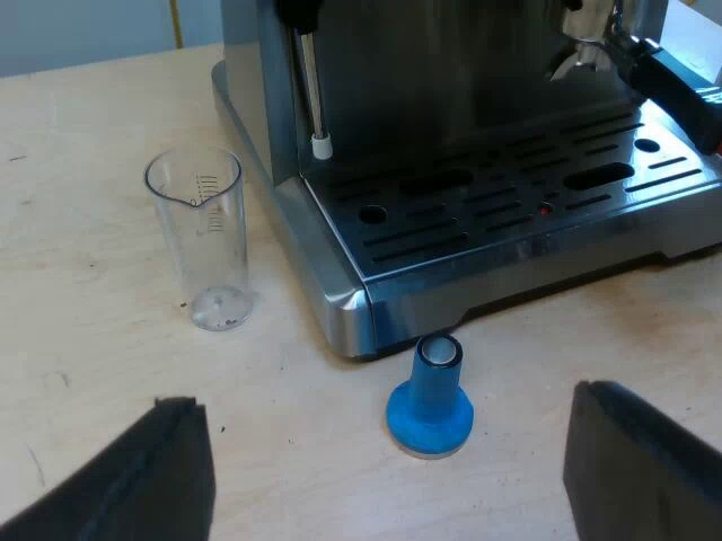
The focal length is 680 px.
Q: How wide is the blue tamper from the gripper's point of view?
(A) 0.083 m
(B) 0.045 m
A: (B) 0.045 m
Q: Of the espresso machine and the holder, which is a longer way from the camera?
(A) the espresso machine
(B) the holder
A: (A) the espresso machine
